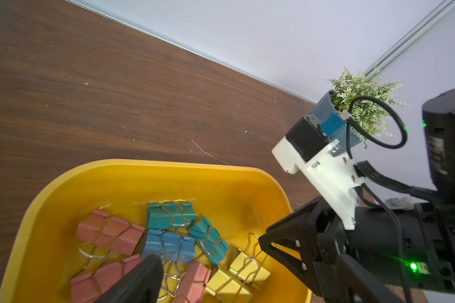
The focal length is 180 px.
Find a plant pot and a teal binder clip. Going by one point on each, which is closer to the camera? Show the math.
Plant pot: pixel (332, 125), depth ~ 15.0 cm
Teal binder clip: pixel (168, 215), depth ~ 20.8 cm
Compare the depths: 15.0 < 20.8
Closer to the camera: plant pot
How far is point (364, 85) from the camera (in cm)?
36.3
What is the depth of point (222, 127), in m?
0.351
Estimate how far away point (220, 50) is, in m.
0.449
